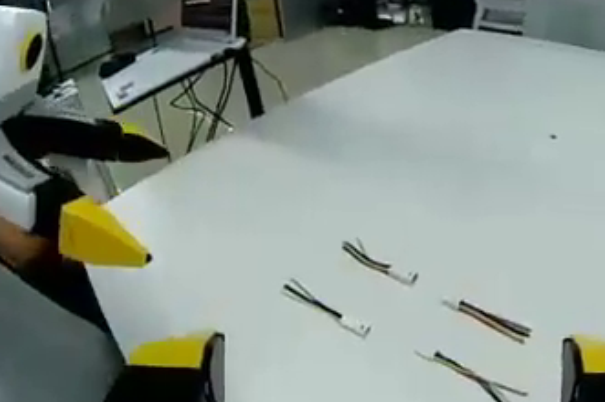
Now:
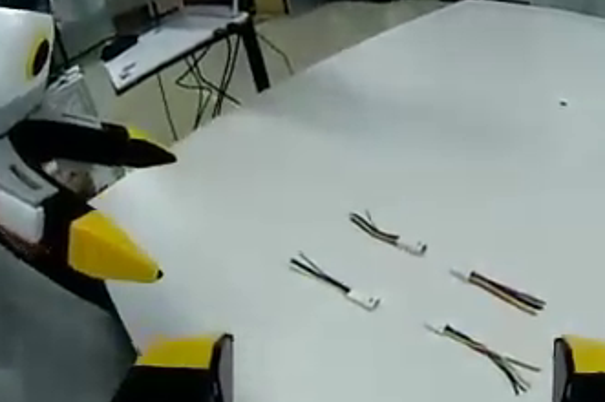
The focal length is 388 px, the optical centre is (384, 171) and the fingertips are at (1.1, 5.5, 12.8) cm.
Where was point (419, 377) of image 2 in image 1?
out of view
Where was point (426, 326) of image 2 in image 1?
[416, 352]
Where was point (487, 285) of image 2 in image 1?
[475, 314]
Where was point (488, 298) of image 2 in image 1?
[477, 326]
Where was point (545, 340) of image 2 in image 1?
[537, 361]
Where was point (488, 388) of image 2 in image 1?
out of view
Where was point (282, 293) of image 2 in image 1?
[274, 317]
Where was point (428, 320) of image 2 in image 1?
[418, 347]
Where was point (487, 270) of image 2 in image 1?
[476, 299]
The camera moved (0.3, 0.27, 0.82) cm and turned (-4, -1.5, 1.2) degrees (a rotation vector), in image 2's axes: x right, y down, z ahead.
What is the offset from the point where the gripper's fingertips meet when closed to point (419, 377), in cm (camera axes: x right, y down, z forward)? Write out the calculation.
In image 1: out of view, so can't triangulate
Estimated depth ~ 24.9 cm
Right of the camera ~ 2.5 cm
Down from the camera ~ 14.8 cm
From the fingertips = (right, down, depth) - fingertips = (2.5, 14.8, 24.9) - (1.1, 5.5, 12.8) = (1.4, 9.3, 12.1) cm
Is that point where the fingertips would close? no
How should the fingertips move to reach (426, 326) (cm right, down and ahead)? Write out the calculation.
In image 1: (416, 352)
Lens distortion: too large to triangulate
Estimated depth ~ 28.5 cm
Right of the camera ~ 3.3 cm
Down from the camera ~ 12.1 cm
From the fingertips = (right, down, depth) - fingertips = (3.3, 12.1, 28.5) - (1.1, 5.5, 12.8) = (2.2, 6.6, 15.7) cm
Is that point where the fingertips would close? no
